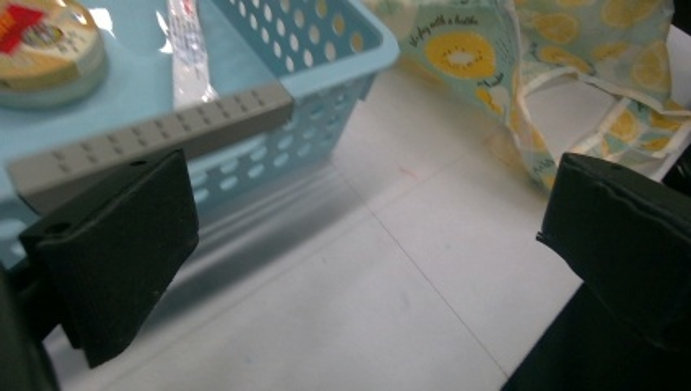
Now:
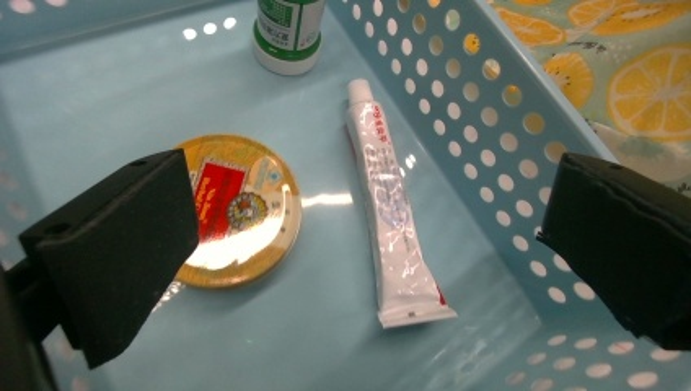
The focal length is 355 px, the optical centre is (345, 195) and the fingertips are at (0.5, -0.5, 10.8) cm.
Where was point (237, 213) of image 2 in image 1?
[32, 36]
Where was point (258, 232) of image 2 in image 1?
[51, 49]
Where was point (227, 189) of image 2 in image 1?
[25, 20]
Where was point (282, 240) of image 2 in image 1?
[74, 56]
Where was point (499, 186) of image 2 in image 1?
[275, 30]
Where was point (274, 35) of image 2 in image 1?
out of view
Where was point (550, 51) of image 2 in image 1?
out of view
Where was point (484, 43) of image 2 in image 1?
out of view
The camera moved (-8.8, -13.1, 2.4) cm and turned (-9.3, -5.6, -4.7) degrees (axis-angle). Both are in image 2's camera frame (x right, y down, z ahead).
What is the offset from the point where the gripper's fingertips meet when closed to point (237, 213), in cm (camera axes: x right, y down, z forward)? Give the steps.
Same point in image 1: (32, 36)
Lens distortion: small
Corrected for the turn = (32, 36) rotated by (9.3, 5.6, 4.7) degrees = (80, -48)
Shift in y = -48 - 213 = -261 px
Pixels from centre = -48 - 195 = -243 px
Depth = (focal length × move down - pixels from centre × move ahead) / shift = (355 × (-13.1) - (-243) × 2.4) / (-261) = (-4650.5 - (-583.2)) / (-261) = -4067.3 / (-261) = 15.6 cm
Right of the camera = (x - centre x) × depth / focal length = (237 - 345) × 15.6 / 355 = -4.7 cm
Down from the camera = (y - centre y) × depth / focal length = (213 - 195) × 15.6 / 355 = 0.8 cm
From the fingertips = (right, down, depth) - fingertips = (-4.7, 0.8, 15.6) - (0.5, -0.5, 10.8) = (-5.2, 1.3, 4.8) cm
Would closing now pinch that exact spot? no
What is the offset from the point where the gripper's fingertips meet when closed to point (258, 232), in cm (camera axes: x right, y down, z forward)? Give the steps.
Same point in image 1: (51, 49)
Lens distortion: small
Corrected for the turn = (51, 49) rotated by (9.3, 5.6, 4.7) degrees = (98, -33)
Shift in y = -33 - 232 = -265 px
Pixels from centre = -33 - 195 = -228 px
Depth = (focal length × move down - pixels from centre × move ahead) / shift = (355 × (-13.1) - (-228) × 2.4) / (-265) = (-4650.5 - (-547.2)) / (-265) = -4103.3 / (-265) = 15.5 cm
Right of the camera = (x - centre x) × depth / focal length = (258 - 345) × 15.5 / 355 = -3.8 cm
Down from the camera = (y - centre y) × depth / focal length = (232 - 195) × 15.5 / 355 = 1.6 cm
From the fingertips = (right, down, depth) - fingertips = (-3.8, 1.6, 15.5) - (0.5, -0.5, 10.8) = (-4.3, 2.1, 4.7) cm
Would closing now pinch that exact spot? no
